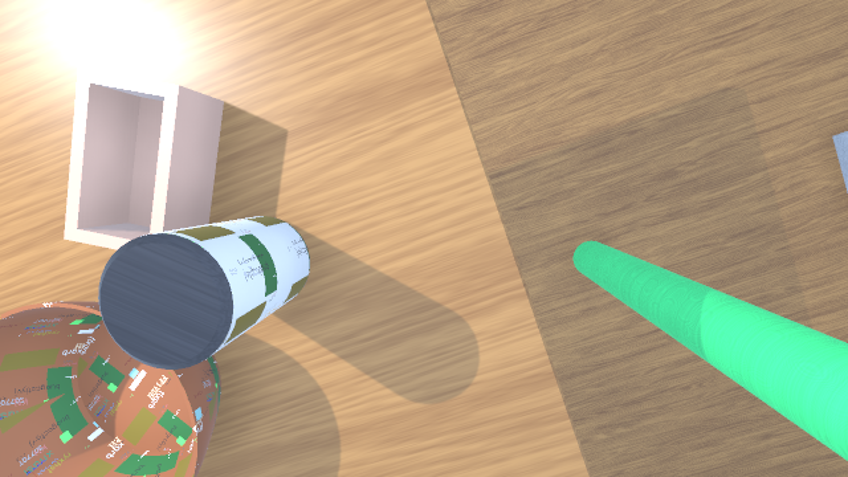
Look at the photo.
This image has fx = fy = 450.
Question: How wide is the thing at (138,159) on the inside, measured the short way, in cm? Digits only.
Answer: 5

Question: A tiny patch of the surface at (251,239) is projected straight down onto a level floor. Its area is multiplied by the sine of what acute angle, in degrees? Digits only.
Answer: 0

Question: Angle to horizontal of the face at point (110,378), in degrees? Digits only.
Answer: 0

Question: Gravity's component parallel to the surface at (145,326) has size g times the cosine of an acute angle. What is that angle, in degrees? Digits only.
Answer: 90

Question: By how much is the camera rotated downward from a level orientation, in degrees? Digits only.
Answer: 82

